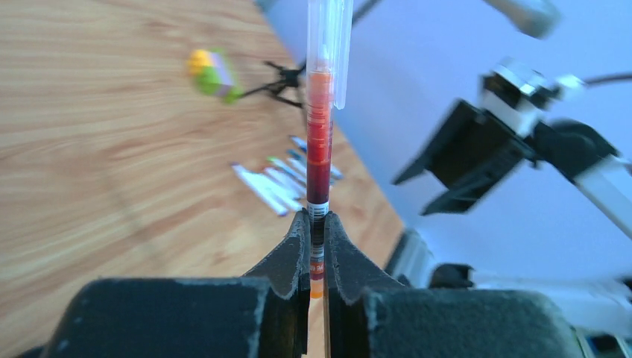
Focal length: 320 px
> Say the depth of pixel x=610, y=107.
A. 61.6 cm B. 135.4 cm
A.
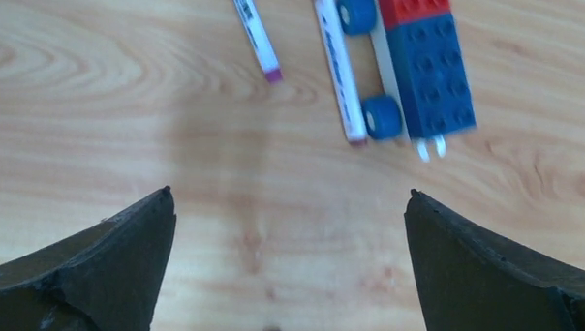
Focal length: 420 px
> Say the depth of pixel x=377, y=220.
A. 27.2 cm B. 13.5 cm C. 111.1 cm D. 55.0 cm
A.
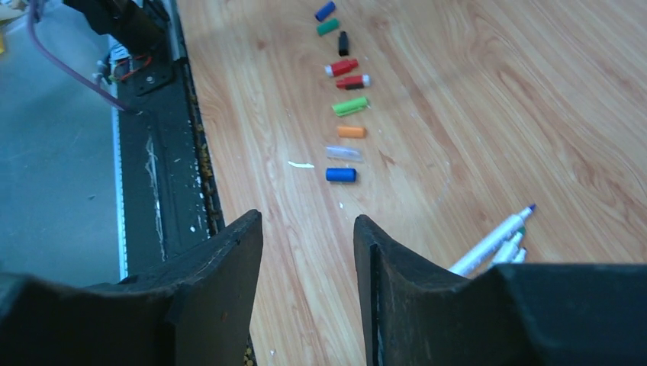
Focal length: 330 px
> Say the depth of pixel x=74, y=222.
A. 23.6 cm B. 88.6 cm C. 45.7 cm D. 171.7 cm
C.
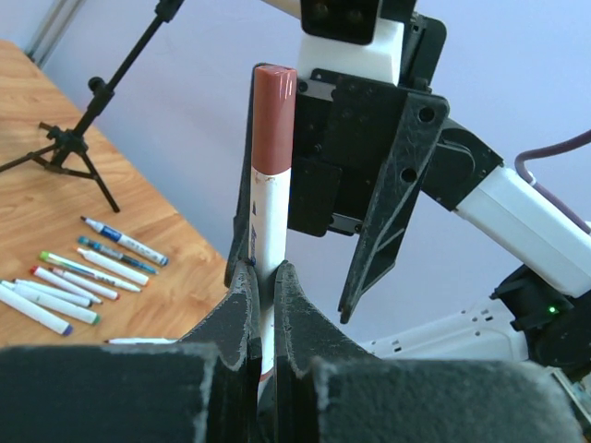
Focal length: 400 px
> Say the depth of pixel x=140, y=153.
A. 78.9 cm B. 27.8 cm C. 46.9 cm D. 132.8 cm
A.
